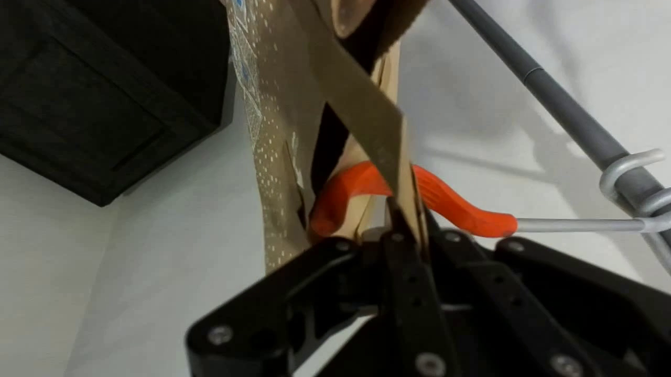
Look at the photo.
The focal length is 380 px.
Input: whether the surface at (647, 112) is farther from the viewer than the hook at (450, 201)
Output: Yes
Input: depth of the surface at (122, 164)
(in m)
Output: Depth: 1.076 m.
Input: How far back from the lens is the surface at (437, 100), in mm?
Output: It's about 770 mm away.
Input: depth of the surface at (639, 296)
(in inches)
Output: 3.9 in or so.
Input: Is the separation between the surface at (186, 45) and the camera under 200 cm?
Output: Yes
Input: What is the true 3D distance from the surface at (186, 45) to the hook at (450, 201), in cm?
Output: Looks like 110.4 cm.
